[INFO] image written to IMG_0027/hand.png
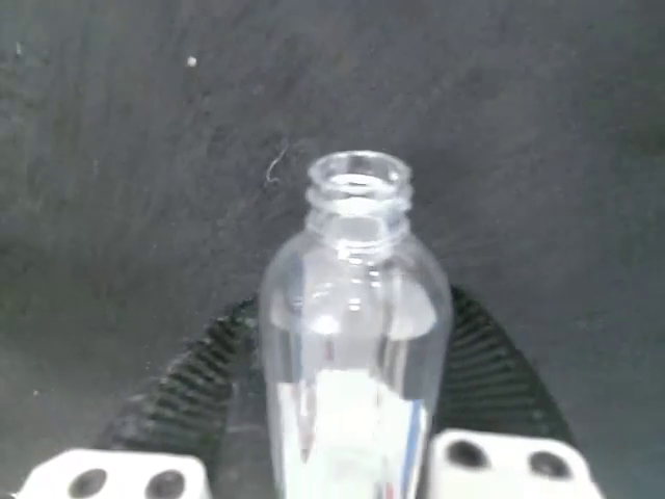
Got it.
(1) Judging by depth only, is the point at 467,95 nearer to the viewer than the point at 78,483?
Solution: no
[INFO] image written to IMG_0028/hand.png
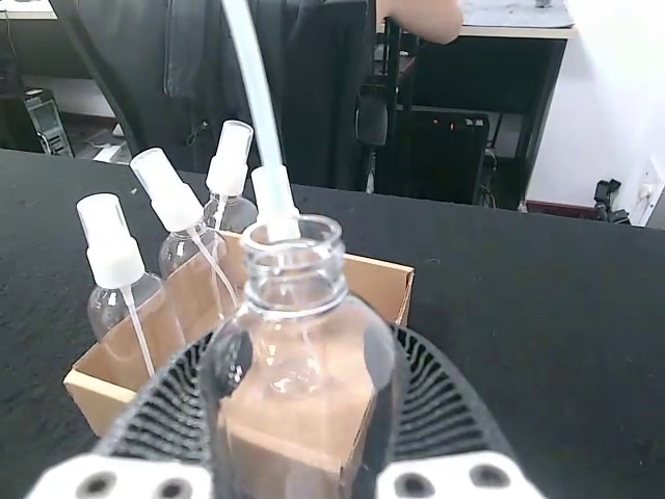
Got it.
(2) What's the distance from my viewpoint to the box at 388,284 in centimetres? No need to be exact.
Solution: approximately 32 centimeters
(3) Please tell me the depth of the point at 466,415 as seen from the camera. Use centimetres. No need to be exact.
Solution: approximately 9 centimeters
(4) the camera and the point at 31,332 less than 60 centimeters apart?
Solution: yes
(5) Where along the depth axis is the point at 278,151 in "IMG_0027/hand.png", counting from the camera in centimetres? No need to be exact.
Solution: approximately 12 centimeters
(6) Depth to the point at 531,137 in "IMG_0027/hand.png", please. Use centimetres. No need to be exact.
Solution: approximately 12 centimeters
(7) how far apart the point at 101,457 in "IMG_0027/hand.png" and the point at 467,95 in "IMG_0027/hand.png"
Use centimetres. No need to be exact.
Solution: approximately 11 centimeters
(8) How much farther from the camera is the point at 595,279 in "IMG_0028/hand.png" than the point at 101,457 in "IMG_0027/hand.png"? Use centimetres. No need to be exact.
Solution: 28 centimeters
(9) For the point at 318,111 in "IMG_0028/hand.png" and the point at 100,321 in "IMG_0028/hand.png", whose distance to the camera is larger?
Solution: the point at 318,111 in "IMG_0028/hand.png"
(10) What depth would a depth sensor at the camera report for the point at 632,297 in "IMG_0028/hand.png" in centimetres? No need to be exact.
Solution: approximately 34 centimeters
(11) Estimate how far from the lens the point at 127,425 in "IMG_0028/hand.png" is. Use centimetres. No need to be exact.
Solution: approximately 9 centimeters
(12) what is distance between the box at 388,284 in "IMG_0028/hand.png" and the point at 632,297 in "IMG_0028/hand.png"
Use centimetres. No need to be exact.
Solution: approximately 18 centimeters
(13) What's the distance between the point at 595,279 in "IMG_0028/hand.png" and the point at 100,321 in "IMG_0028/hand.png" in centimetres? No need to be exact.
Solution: approximately 34 centimeters
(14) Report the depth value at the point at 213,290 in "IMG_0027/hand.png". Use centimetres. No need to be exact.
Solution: approximately 14 centimeters
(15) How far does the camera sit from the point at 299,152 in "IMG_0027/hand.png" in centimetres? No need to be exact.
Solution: approximately 12 centimeters
